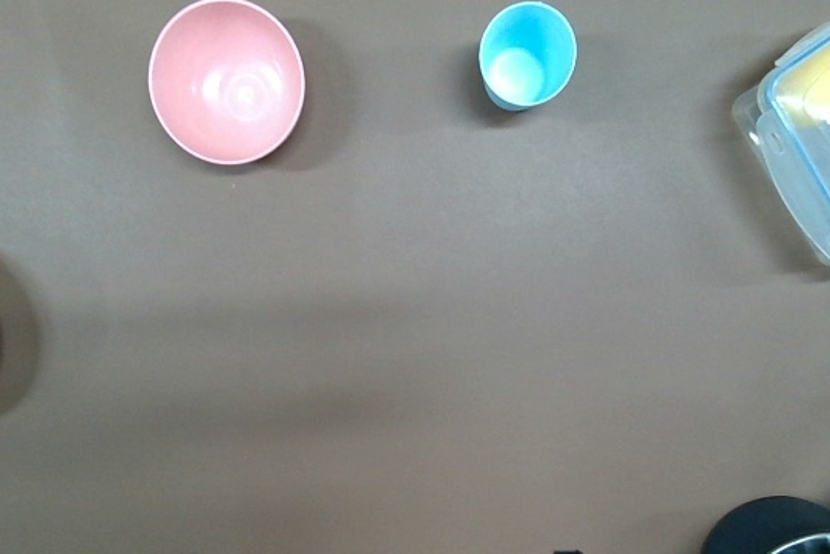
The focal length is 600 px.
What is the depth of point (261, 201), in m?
0.58
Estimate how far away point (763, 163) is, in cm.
55.2
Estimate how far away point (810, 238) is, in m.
0.53
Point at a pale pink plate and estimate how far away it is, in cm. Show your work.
Location: (226, 66)
Opposite edges: (149, 80), (304, 80)
Apparent size = 304 - 149 = 155 px
Physical size ≈ 13.3 cm
Distance from the camera = focal length * physical size / apparent size = 600 * 13.3 / 155 = 51.5 cm
